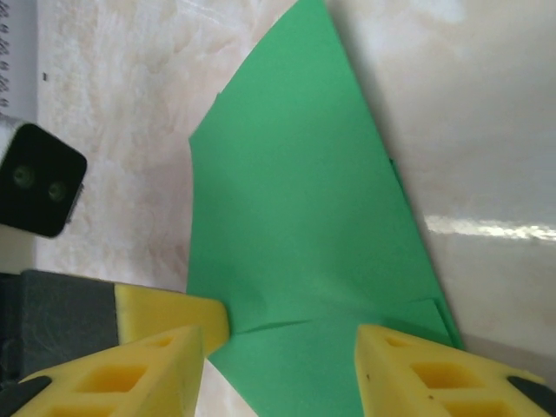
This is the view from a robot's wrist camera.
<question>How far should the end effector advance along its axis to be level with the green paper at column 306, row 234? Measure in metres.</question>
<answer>Close to 0.033 m.</answer>
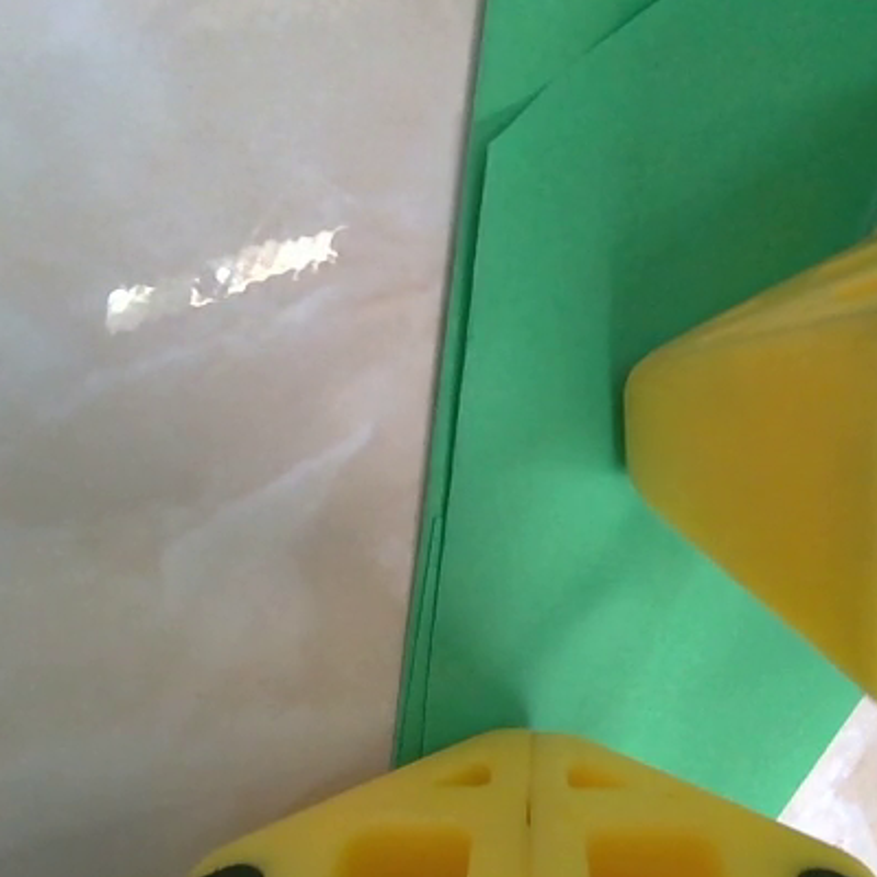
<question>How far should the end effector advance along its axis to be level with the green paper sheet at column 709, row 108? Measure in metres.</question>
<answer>Close to 0.030 m.</answer>
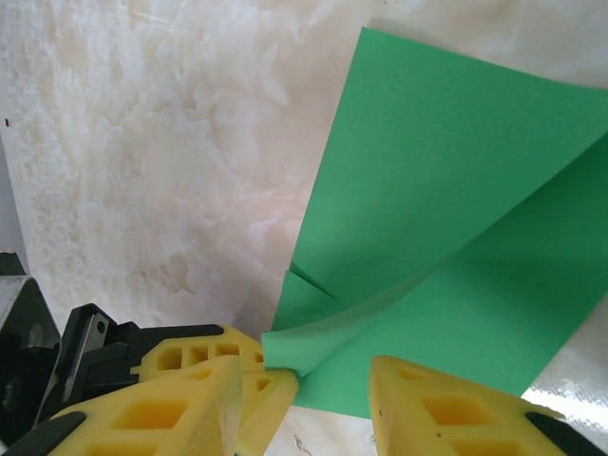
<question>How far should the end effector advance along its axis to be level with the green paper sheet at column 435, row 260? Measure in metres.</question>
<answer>Close to 0.035 m.</answer>
